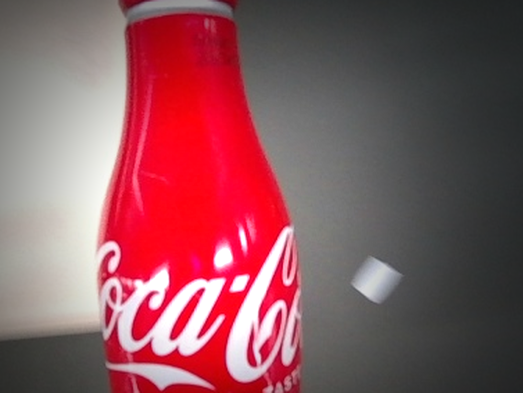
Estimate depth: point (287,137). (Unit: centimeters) 38.3 centimeters
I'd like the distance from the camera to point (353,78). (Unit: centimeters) 37.8 centimeters
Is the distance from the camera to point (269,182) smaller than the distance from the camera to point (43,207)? yes
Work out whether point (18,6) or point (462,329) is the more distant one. point (462,329)
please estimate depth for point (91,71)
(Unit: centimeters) 36.5 centimeters
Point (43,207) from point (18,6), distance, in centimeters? 13.6 centimeters
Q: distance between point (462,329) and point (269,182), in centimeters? 35.4 centimeters
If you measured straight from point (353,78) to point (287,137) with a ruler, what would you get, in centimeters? 5.9 centimeters
